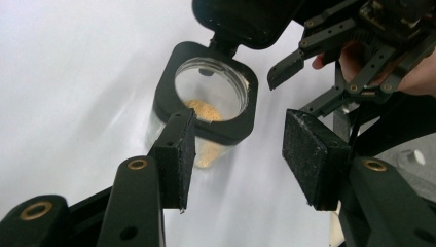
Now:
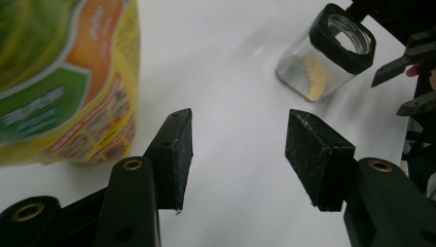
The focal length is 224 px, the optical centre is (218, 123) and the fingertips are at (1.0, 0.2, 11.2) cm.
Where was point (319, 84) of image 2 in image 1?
[207, 152]
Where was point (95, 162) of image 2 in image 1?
out of view
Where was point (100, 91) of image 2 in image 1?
out of view
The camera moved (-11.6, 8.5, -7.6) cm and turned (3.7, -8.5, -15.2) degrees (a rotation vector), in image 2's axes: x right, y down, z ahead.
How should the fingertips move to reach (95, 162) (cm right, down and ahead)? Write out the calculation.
Match in image 1: out of view, so can't triangulate
Estimated depth ≈ 17.3 cm
Right of the camera = (x - centre x) * depth / focal length = (95 - 218) * 17.3 / 224 = -9.5 cm
Down from the camera = (y - centre y) * depth / focal length = (162 - 123) * 17.3 / 224 = 3.0 cm
Offset = (right, down, depth) - fingertips = (-9.5, 3.0, 17.3) - (1.0, 0.2, 11.2) = (-10.5, 2.8, 6.1) cm
Would closing now pinch that exact spot? no
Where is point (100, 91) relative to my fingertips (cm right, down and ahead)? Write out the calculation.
Match in image 1: out of view, so can't triangulate
Estimated depth ≈ 10.2 cm
Right of the camera = (x - centre x) * depth / focal length = (100 - 218) * 10.2 / 224 = -5.4 cm
Down from the camera = (y - centre y) * depth / focal length = (91 - 123) * 10.2 / 224 = -1.5 cm
Offset = (right, down, depth) - fingertips = (-5.4, -1.5, 10.2) - (1.0, 0.2, 11.2) = (-6.4, -1.7, -1.0) cm
Would closing now pinch that exact spot? no
